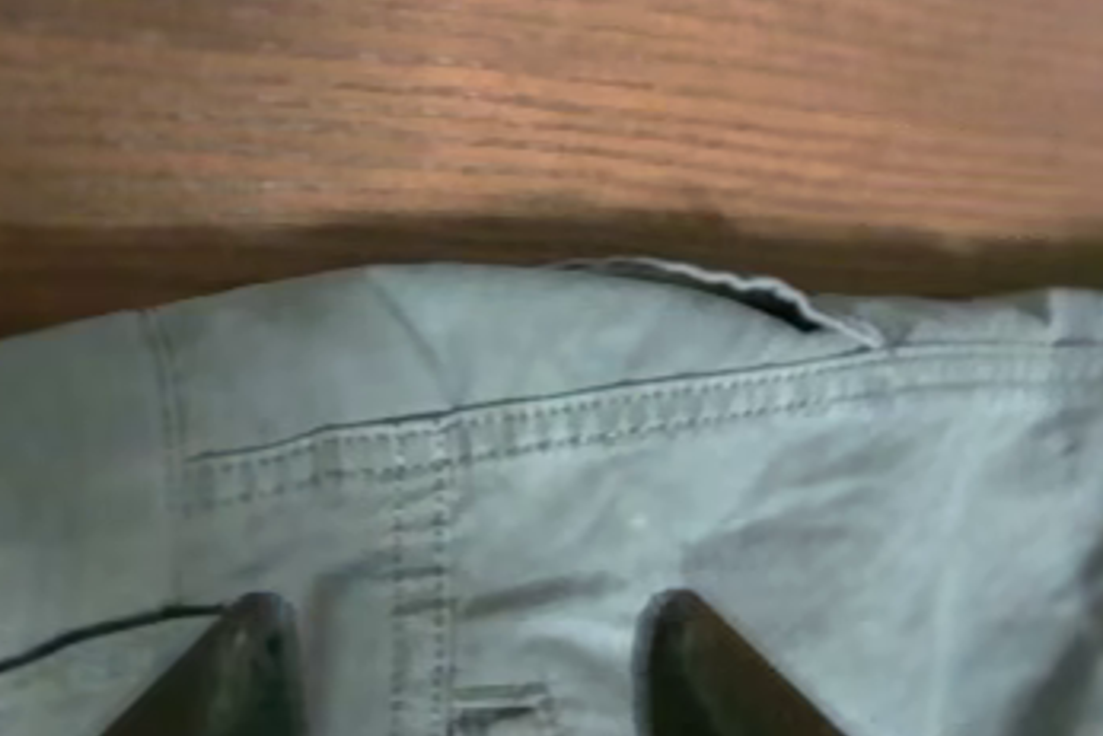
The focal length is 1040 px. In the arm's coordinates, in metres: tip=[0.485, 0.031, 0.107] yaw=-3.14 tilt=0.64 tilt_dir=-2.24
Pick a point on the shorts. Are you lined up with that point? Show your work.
Shorts: at (782, 536)
Spot straight below the gripper: (236, 486)
Offset right in the picture ≈ 0.117 m
Offset up in the picture ≈ -0.017 m
Picture right, in the arm's axes = (cos(yaw), sin(yaw)) = (cos(-3.14), sin(-3.14)) = (-1.000, -0.002)
Picture up, in the arm's axes = (-sin(yaw), cos(yaw)) = (0.002, -1.000)
Move = offset right × picture right + offset up × picture up = 0.117 × (-1.000, -0.002) + (-0.017) × (0.002, -1.000) = (-0.117, 0.017) m
Goal = tip + move = (0.485, 0.031) + (-0.117, 0.017) = (0.368, 0.048) m
Length of the move = √((-0.117)² + 0.017²) = 0.118 m
Lined up (within 0.02 m)? 0.118 ≥ 0.02, so no
